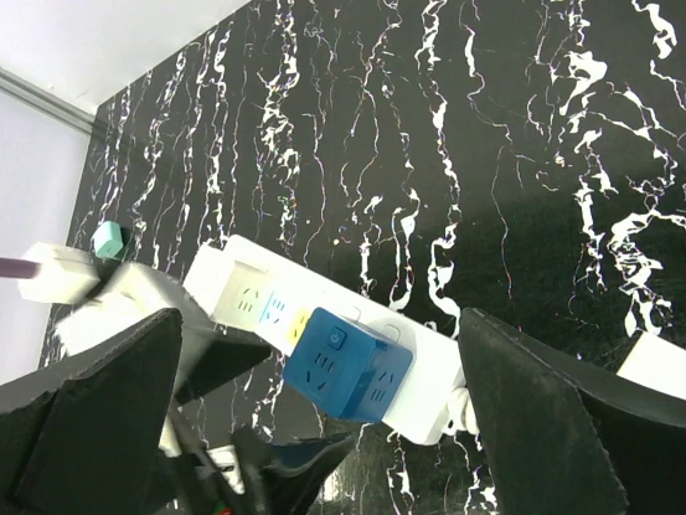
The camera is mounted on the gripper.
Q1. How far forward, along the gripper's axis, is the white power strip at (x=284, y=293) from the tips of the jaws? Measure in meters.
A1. Approx. 0.19 m.

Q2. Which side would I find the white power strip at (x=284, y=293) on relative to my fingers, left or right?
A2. That's left.

